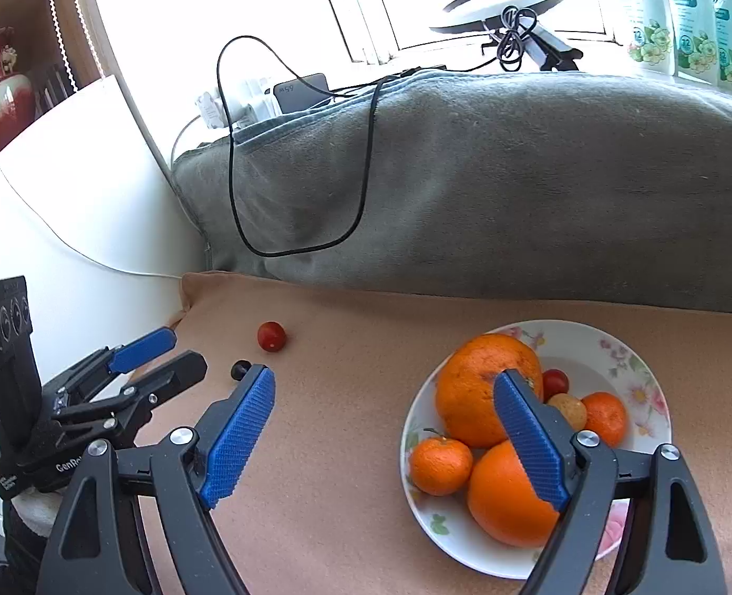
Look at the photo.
<question>Work out which of pixel <541, 95> and pixel <590, 242> is closer to the camera. Format: JSON</question>
<answer>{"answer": "pixel <541, 95>"}</answer>
<question>Work out which of pixel <610, 424> and pixel <272, 440> is closer to the camera. Format: JSON</question>
<answer>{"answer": "pixel <610, 424>"}</answer>
<question>Work out which of pixel <605, 132> and pixel <460, 242> is closer to the camera. Format: JSON</question>
<answer>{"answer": "pixel <605, 132>"}</answer>
<question>distance camera pixel <494, 252>
(Unit: centimeters) A rough figure will do. Format: JSON</question>
<answer>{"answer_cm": 21}</answer>
<question>How far is it from pixel <610, 424> over to pixel <272, 440> (centimeters)? A rough figure will do. Format: JSON</question>
<answer>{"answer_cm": 26}</answer>
